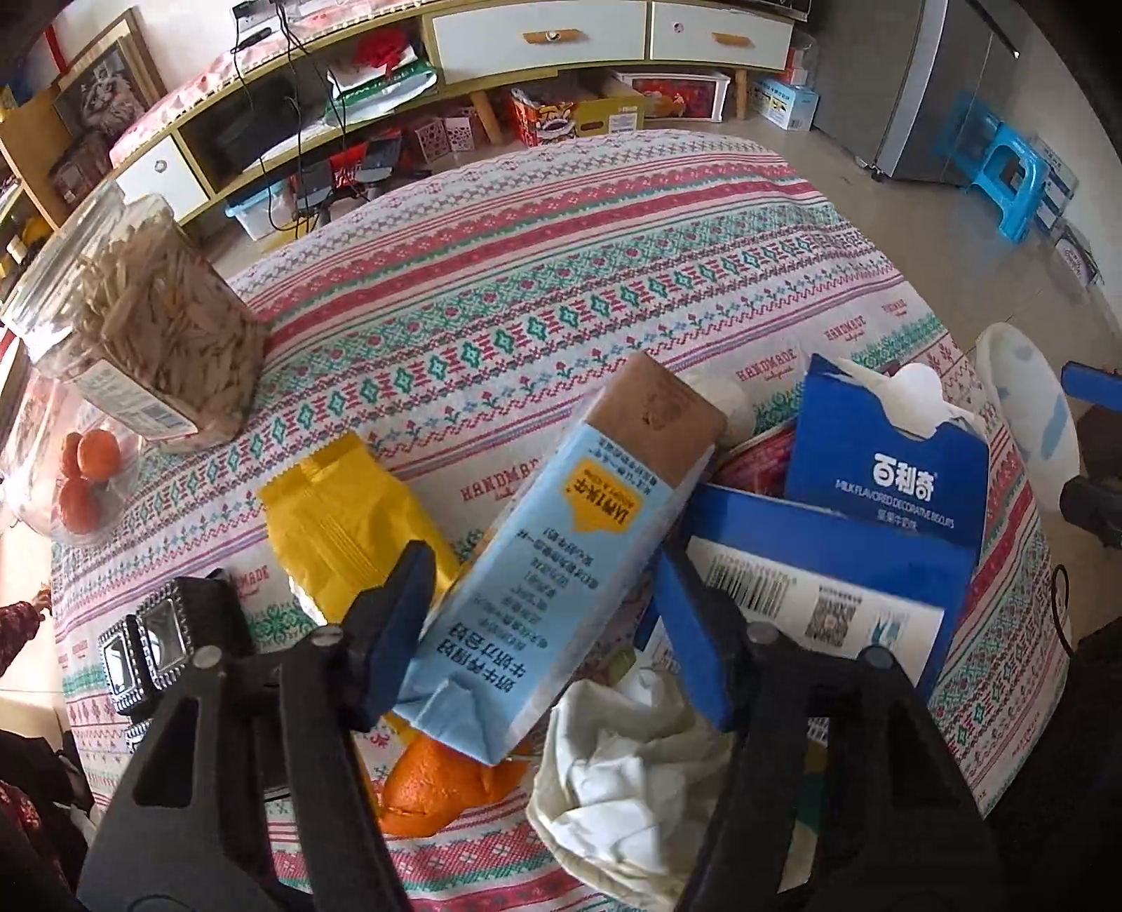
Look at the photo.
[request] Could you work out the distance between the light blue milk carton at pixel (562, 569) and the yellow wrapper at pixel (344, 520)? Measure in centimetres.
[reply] Around 9.0 cm, point to point.
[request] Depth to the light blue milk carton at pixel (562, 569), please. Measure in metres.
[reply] It's 0.100 m away.
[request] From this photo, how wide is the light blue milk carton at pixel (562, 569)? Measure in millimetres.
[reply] The light blue milk carton at pixel (562, 569): about 37 mm.
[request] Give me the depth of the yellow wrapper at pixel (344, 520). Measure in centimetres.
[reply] The depth is 14.6 cm.
